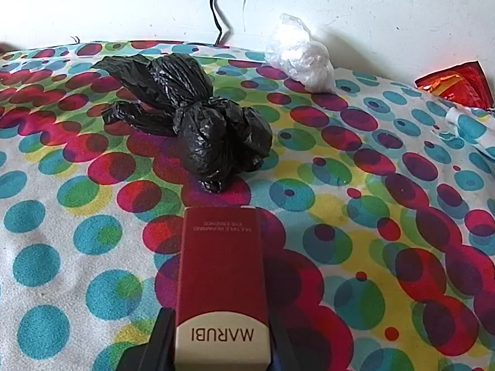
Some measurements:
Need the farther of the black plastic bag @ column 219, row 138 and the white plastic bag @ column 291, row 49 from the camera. The white plastic bag
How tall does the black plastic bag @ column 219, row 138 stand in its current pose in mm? Roughly 38 mm
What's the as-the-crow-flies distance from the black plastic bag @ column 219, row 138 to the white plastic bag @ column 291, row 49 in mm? Roughly 143 mm
